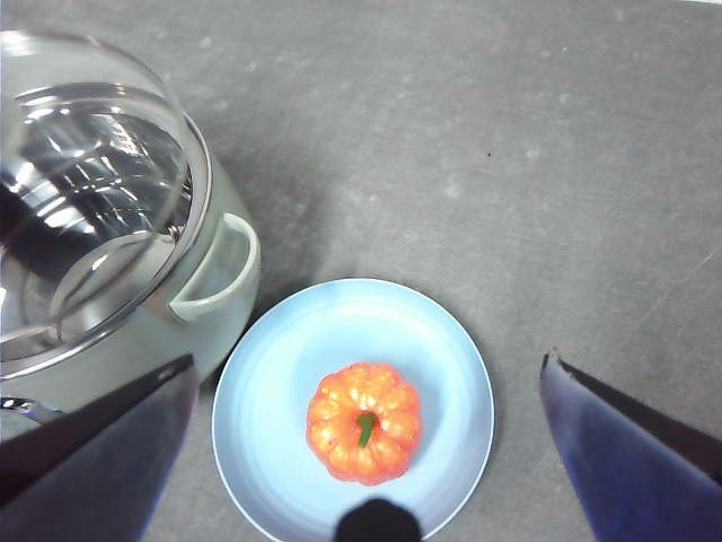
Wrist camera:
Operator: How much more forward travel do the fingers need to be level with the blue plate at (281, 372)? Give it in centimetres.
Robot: 22.8 centimetres or so.
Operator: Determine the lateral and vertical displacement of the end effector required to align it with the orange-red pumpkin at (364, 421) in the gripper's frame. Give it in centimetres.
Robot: Go 0.3 centimetres left and 13.4 centimetres down.
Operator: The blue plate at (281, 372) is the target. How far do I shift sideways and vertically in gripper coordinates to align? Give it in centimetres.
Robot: It's 6.9 centimetres left and 14.7 centimetres down in the gripper's frame.
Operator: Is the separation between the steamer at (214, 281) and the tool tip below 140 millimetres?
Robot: nope
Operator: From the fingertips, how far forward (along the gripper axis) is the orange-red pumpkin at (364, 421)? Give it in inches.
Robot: Around 5.9 inches forward.
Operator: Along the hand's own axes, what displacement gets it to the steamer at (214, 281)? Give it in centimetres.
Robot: Using the gripper's own axes, the move from the fingertips to the steamer at (214, 281) is 10.0 centimetres left, 5.5 centimetres down and 19.1 centimetres forward.
